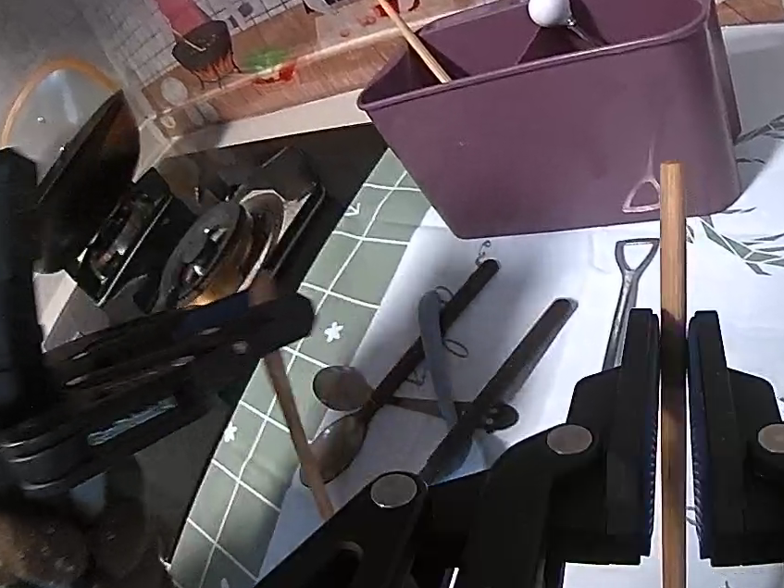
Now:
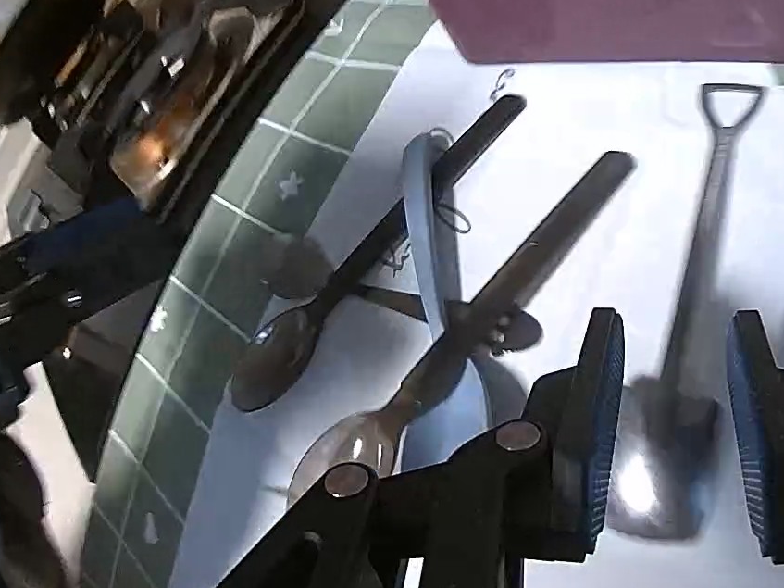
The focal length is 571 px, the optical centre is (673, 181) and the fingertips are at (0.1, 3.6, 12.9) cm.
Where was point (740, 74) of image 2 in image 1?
[643, 231]
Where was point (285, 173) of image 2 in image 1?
[328, 323]
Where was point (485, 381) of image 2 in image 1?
[484, 451]
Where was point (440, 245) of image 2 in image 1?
[448, 366]
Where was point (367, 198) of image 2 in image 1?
[393, 338]
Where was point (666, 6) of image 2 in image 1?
[589, 189]
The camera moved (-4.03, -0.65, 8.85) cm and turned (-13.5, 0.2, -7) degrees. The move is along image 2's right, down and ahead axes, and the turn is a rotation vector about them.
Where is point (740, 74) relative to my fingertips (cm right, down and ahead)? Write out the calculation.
In image 1: (643, 231)
Lens distortion: small
With the camera's turn undone = (643, 231) rotated by (13.5, -0.2, 7) degrees = (643, 92)
Disparity in x = 643 - 740 = -97 px
Pixels from centre = 643 - 673 = -30 px
Depth = (focal length * move right - pixels from centre * move ahead) / disparity = (571 * (-4.03) - (-30) * 8.85) / (-97) = (-2301.13 - (-265.5)) / (-97) = -2035.63 / (-97) = 21.0 cm
Right of the camera = (x - centre x) * depth / focal length = (740 - 673) * 21.0 / 571 = 2.5 cm
Down from the camera = (y - centre y) * depth / focal length = (74 - 181) * 21.0 / 571 = -3.9 cm
From the fingertips = (right, down, depth) - fingertips = (2.5, -3.9, 21.0) - (0.1, 3.6, 12.9) = (2.4, -7.5, 8.1) cm
Between the fingers? no
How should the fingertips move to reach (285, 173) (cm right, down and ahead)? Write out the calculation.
In image 1: (328, 323)
Lens distortion: too large to triangulate
Estimated depth ~ 22.7 cm
Right of the camera ~ -18.5 cm
Down from the camera ~ -0.4 cm
From the fingertips = (right, down, depth) - fingertips = (-18.5, -0.4, 22.7) - (0.1, 3.6, 12.9) = (-18.6, -4.0, 9.8) cm
Between the fingers? no
